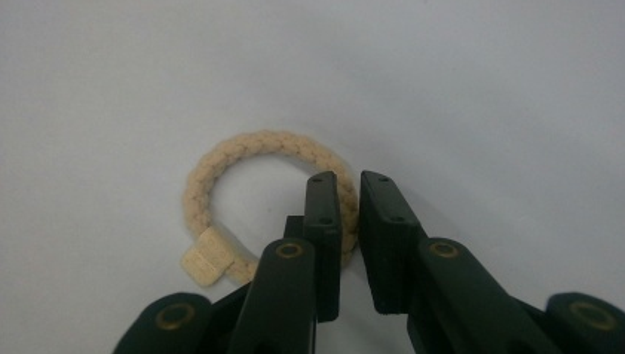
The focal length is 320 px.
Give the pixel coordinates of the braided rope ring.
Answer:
(242, 150)

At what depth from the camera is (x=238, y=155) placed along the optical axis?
0.114 metres

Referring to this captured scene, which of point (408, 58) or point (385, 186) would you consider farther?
point (408, 58)

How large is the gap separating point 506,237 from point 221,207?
10.3 cm

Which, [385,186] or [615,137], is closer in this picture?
[385,186]

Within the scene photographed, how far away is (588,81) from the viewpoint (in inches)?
4.98

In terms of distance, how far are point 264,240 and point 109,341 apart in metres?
0.060

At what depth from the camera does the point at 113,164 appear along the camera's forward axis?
115 mm

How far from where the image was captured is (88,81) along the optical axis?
12.0cm

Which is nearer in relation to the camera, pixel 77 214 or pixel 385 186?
pixel 385 186

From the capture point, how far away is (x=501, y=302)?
0.053 meters

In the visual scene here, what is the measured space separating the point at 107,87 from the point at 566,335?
0.486ft

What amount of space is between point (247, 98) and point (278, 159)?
26 mm

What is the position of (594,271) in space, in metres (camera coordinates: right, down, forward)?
(0.101, 0.034, 0.115)

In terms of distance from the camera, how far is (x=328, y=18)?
128 millimetres

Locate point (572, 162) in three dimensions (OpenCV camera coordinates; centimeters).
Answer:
(9.9, -0.5, 12.1)

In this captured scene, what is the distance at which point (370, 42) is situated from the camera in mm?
127

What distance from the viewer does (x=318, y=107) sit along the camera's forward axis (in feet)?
0.399
